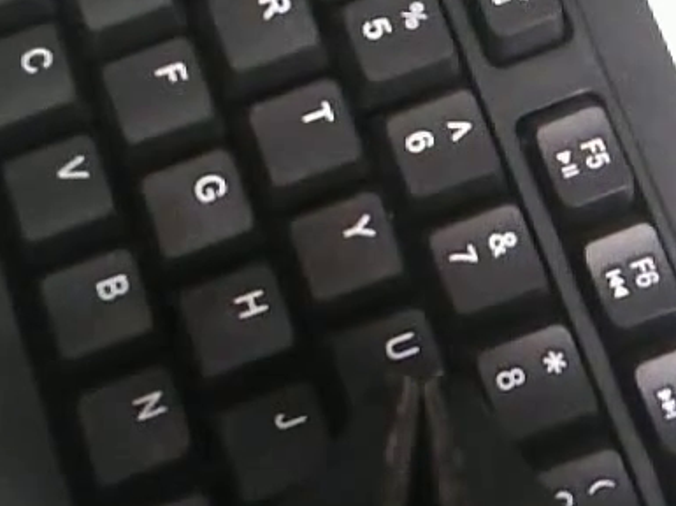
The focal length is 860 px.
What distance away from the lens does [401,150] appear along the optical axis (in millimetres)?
131

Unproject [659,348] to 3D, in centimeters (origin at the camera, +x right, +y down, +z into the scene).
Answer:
(4.7, 1.4, 12.3)

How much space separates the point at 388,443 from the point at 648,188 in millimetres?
61

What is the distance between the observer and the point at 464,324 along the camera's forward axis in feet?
0.42

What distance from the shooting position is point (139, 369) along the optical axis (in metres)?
0.13

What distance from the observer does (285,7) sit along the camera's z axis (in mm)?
136

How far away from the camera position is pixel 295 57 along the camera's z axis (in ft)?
0.44

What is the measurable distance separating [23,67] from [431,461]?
0.297 feet

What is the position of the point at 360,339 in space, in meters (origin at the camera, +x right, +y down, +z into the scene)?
(0.003, 0.013, 0.128)

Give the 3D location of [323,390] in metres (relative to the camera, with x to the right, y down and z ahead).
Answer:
(-0.002, 0.020, 0.129)

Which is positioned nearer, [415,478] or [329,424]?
[415,478]

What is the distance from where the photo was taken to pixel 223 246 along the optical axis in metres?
0.13

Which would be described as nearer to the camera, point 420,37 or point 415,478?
point 415,478

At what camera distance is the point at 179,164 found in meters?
0.14

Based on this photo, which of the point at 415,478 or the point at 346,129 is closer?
the point at 415,478

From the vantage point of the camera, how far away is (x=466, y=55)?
13.4 cm

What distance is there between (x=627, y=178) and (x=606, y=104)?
0.01 meters

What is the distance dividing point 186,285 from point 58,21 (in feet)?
0.15

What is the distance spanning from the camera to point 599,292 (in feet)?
0.41

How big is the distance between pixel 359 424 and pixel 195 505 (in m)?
0.04
